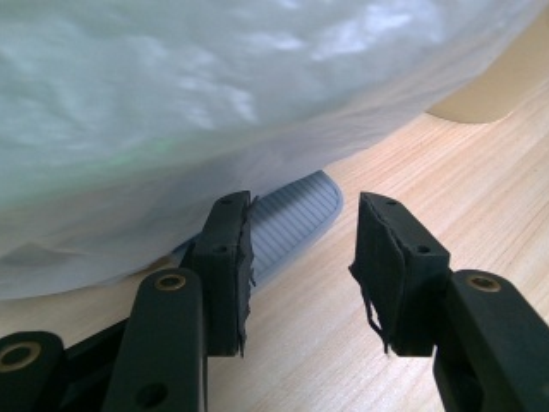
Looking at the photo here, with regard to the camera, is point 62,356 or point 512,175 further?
point 512,175

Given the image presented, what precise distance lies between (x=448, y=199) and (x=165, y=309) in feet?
0.620

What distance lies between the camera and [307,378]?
137 millimetres

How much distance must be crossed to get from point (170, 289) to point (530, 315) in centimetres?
6.1

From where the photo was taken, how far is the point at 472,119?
9.95 inches

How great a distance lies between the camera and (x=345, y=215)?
185 mm

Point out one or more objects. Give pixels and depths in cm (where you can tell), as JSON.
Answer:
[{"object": "plastic liner", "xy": [170, 112]}, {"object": "grey pedal", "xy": [289, 217], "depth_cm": 17.0}]

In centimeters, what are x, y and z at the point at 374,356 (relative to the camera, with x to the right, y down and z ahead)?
(4.0, 6.0, 14.8)

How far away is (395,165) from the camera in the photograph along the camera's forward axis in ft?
0.703

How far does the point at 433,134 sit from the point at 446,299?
0.194m

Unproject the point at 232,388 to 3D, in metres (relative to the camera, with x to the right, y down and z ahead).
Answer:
(-0.015, 0.064, 0.129)

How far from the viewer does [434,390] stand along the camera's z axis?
5.77 inches

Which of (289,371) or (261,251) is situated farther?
(261,251)

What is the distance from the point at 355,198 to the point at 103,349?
151mm

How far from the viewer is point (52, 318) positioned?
12.8 centimetres

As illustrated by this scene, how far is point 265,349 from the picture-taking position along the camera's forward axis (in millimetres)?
139

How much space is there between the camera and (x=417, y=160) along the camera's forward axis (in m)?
0.222

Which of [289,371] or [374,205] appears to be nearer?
[374,205]
